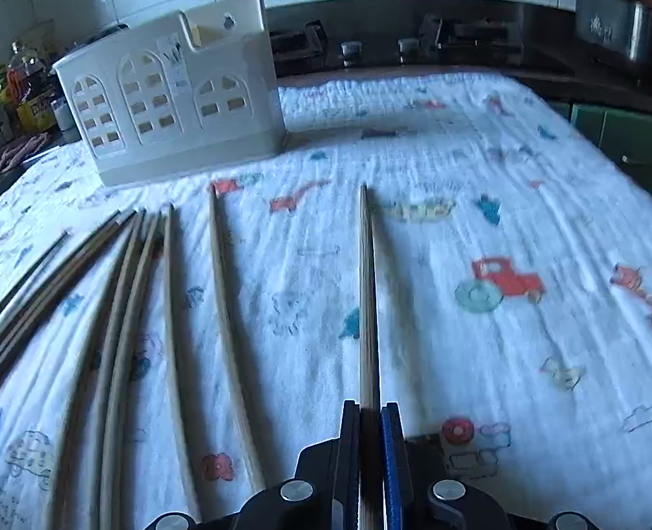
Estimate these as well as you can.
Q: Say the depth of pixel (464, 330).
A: ~6.2 in
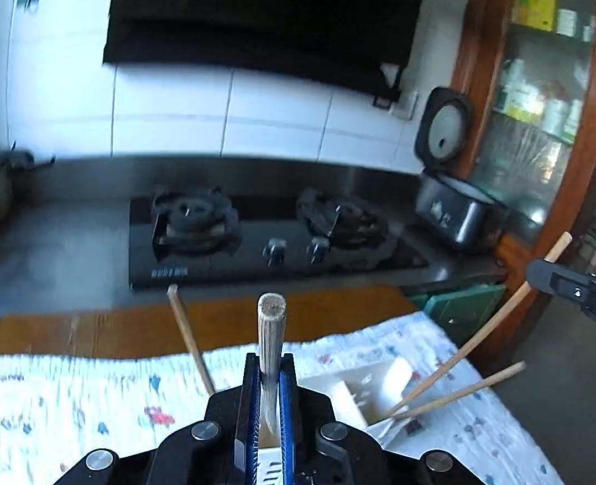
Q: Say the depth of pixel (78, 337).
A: ~16.3 in
